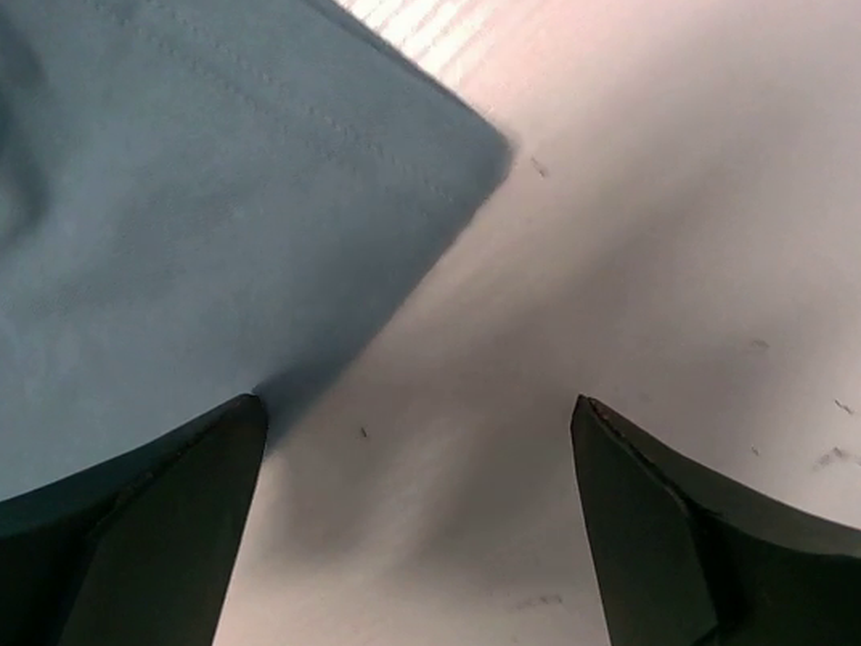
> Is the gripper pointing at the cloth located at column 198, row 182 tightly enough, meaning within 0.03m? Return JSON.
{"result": false}
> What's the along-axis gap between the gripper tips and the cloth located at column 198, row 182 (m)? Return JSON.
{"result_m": 0.032}
